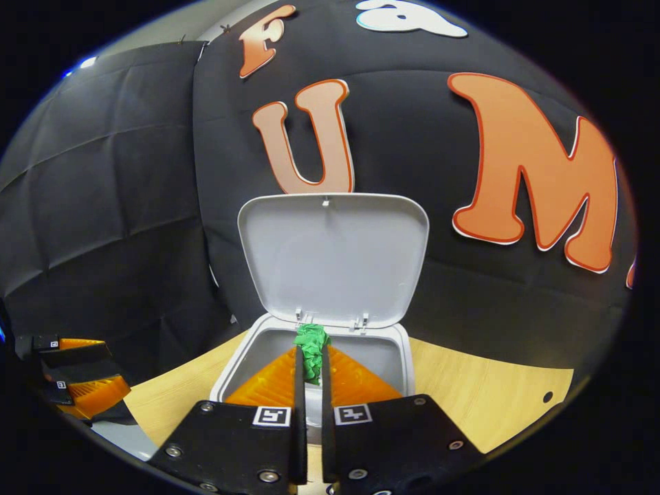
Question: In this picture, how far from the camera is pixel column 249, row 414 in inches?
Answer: 2.2 inches

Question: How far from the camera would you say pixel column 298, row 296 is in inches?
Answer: 11.6 inches

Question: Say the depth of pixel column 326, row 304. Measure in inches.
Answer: 11.8 inches

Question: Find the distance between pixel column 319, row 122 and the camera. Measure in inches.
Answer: 14.6 inches

